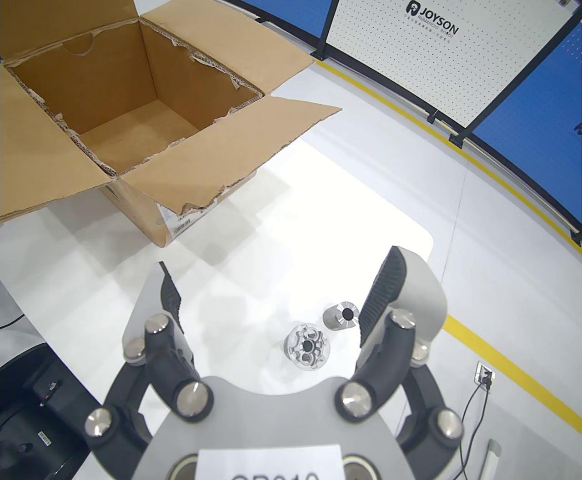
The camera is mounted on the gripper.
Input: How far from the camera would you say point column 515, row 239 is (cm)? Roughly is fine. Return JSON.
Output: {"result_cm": 141}
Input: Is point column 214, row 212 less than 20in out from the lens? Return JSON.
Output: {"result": true}
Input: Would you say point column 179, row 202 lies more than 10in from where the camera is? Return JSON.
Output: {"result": false}
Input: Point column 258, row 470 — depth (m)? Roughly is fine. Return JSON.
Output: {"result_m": 0.05}
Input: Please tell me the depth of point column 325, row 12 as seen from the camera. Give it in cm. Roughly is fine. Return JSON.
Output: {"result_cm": 174}
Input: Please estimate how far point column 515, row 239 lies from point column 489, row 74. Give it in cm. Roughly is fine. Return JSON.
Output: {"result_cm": 123}
